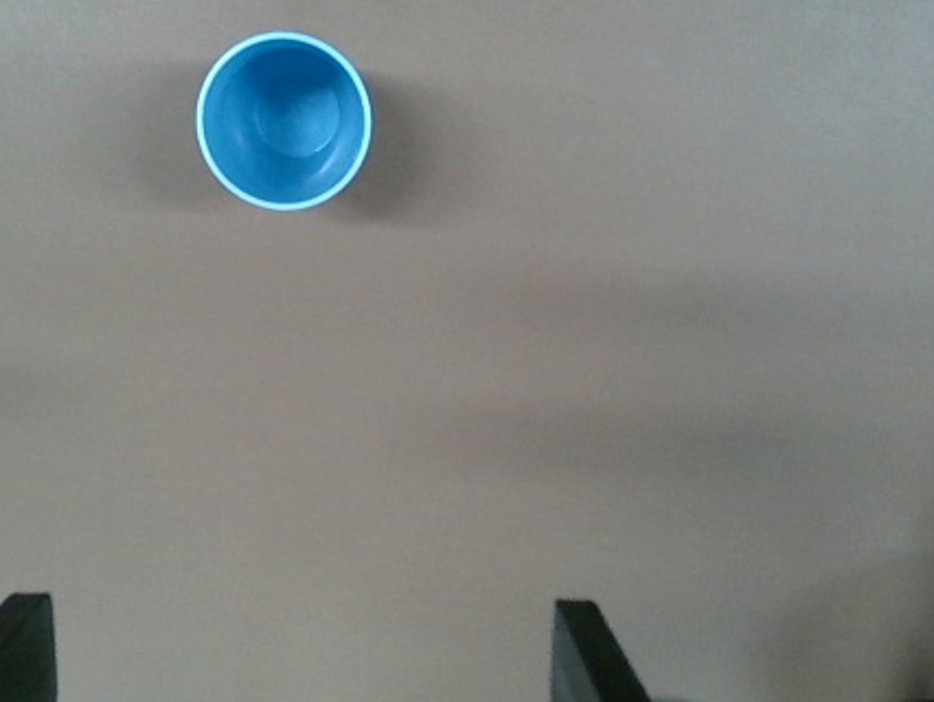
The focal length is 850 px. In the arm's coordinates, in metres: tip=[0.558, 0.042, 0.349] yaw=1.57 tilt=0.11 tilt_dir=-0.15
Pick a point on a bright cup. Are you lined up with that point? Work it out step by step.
Bright cup: pixel (281, 108)
Spot straight below the gripper: (352, 275)
Error right in the picture ≈ -0.038 m
Error up in the picture ≈ 0.098 m
Picture right, in the arm's axes = (cos(yaw), sin(yaw)) = (cos(1.57), sin(1.57)) = (0.001, 1.000)
Picture up, in the arm's axes = (-sin(yaw), cos(yaw)) = (-1.000, 0.001)
Move = error right × picture right + error up × picture up = -0.038 × (0.001, 1.000) + 0.098 × (-1.000, 0.001) = (-0.098, -0.038) m
Goal = tip + move = (0.558, 0.042) + (-0.098, -0.038) = (0.460, 0.004) m
Distance to move = √((-0.098)² + (-0.038)²) = 0.105 m
Lined up (within 0.02 m)? 0.105 ≥ 0.02, so no
